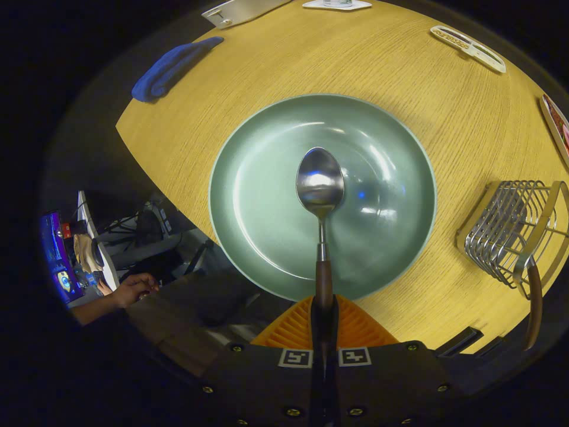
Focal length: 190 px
Q1. What's the range from the camera to the point at 201,199?
A1. 23.3 cm

Q2. Report the depth value at the spoon at 320,184.
A2. 15.6 cm

Q3. How much distance separates the camera from the table at 446,112?
A3. 12.5 cm

Q4. 32 cm: is the point at 285,112 farther than that from the camera? True or false?
A4. false

